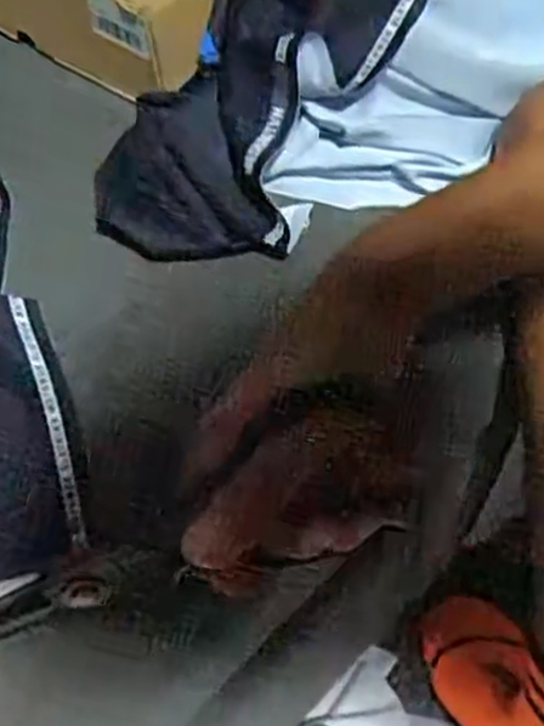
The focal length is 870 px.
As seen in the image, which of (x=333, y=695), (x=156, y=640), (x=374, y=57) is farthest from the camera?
(x=333, y=695)

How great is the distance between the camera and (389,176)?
45.6cm

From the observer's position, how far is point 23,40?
577 millimetres

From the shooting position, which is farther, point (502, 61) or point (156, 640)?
point (502, 61)

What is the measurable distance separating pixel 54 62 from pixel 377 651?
1.674ft

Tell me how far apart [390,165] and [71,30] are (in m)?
0.228

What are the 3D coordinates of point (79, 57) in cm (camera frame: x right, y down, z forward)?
(-12.1, -19.3, 54.5)

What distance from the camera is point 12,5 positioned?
0.567 meters

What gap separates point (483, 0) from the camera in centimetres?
44.8

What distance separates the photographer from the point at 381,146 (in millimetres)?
448

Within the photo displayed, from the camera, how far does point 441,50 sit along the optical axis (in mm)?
449

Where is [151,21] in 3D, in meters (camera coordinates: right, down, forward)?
(-0.067, -0.189, 0.476)

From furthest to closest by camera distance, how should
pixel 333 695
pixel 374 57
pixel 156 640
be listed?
pixel 333 695
pixel 374 57
pixel 156 640

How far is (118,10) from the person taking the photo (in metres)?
0.491

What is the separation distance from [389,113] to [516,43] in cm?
8.2

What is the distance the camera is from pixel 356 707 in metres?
0.682

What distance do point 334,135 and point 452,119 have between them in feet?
0.221

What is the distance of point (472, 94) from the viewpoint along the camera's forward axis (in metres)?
0.460

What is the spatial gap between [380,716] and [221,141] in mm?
463

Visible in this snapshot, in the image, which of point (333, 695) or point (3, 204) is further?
point (333, 695)

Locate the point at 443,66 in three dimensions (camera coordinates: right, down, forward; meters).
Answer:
(0.091, -0.158, 0.451)

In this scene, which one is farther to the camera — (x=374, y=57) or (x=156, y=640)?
(x=374, y=57)

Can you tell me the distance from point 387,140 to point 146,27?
0.502 feet
